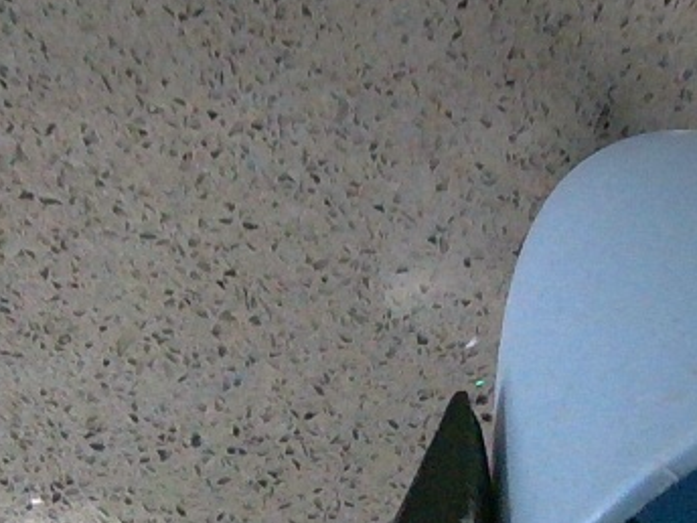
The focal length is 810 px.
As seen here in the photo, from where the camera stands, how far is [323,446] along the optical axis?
0.20m

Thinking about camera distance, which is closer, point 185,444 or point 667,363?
point 667,363

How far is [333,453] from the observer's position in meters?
0.20

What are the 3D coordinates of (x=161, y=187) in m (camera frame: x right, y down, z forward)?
(-0.042, -0.017, 0.188)

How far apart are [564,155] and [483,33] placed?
3.5 cm

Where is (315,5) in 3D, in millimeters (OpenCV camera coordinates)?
(-7, -58, 184)

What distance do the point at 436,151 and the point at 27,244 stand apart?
0.10 meters

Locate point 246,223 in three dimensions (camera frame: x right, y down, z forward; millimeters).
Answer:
(-23, -9, 190)

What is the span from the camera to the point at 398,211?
191mm

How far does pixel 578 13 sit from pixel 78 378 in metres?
0.14

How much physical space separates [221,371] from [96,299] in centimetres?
3.3

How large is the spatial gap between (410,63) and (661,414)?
137 mm

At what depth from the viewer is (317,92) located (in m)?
0.19

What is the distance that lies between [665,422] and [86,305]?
0.15 meters

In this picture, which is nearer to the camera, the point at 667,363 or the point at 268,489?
the point at 667,363

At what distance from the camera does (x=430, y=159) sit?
7.47 inches

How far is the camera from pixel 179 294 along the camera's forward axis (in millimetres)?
192

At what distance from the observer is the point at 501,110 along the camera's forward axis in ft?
0.62

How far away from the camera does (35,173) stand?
0.19 m

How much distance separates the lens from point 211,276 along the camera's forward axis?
191mm

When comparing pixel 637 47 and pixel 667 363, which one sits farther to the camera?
pixel 637 47
